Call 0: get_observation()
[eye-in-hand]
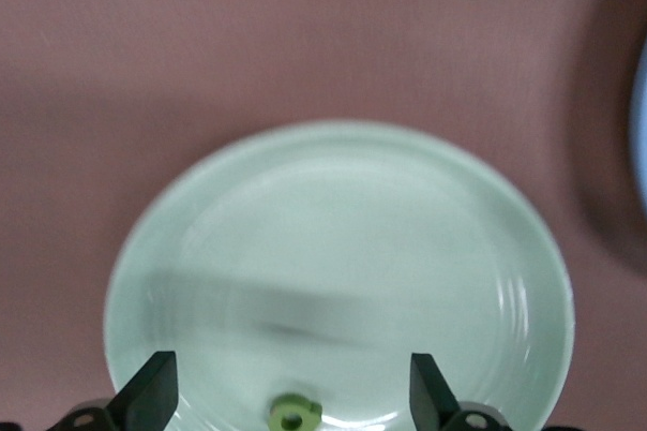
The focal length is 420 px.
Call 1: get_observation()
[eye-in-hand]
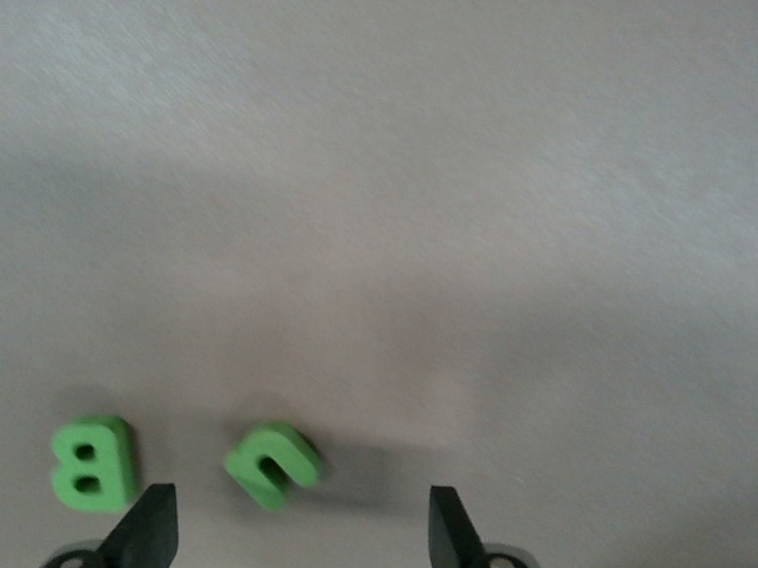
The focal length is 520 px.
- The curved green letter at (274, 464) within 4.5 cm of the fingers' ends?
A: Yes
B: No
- A
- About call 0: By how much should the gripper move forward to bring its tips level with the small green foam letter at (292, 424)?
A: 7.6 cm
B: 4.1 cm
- B
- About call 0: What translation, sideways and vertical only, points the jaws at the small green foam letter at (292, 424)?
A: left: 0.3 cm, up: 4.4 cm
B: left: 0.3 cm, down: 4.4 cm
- B
